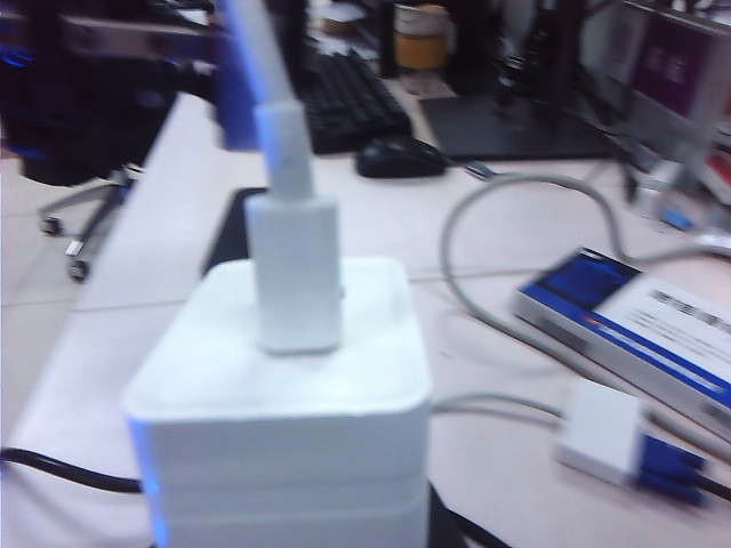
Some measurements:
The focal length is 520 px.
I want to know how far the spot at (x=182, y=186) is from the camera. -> ~61.7 cm
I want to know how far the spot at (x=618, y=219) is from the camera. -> ~53.9 cm
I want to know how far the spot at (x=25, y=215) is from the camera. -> ~211.6 cm
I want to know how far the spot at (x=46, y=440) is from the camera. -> ~32.4 cm
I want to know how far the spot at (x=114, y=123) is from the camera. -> ~154.3 cm
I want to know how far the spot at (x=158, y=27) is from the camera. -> ~16.4 cm
